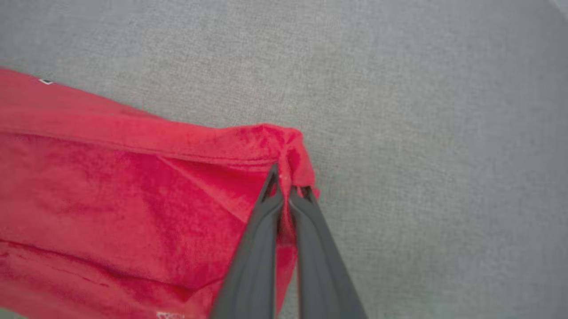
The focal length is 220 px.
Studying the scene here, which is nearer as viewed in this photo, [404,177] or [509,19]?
[404,177]

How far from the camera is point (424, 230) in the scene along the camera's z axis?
0.526ft

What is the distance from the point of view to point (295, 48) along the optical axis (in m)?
0.192

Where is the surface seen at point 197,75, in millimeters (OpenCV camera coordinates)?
(-71, -69, 181)

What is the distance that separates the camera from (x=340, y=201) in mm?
163

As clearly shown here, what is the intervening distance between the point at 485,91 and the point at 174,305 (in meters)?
0.306

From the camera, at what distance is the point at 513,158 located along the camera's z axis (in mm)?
177

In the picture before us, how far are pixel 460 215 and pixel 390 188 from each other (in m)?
0.059

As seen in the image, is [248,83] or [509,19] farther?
[509,19]

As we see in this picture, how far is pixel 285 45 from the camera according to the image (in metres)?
0.192

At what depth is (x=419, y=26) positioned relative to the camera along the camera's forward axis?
0.208 meters

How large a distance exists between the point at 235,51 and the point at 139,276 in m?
0.191

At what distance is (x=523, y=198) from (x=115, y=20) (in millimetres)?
391

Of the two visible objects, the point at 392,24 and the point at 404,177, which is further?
the point at 392,24

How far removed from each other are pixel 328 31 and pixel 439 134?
0.132 metres

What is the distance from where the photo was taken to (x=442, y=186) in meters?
0.168

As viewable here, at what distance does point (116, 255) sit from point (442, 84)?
296 millimetres

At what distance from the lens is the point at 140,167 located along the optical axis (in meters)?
0.166

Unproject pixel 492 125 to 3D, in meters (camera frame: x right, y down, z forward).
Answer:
(0.183, -0.028, 0.183)

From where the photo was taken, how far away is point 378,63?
19.2 cm

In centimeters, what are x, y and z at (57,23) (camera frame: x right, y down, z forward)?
(-21.6, -12.9, 19.5)
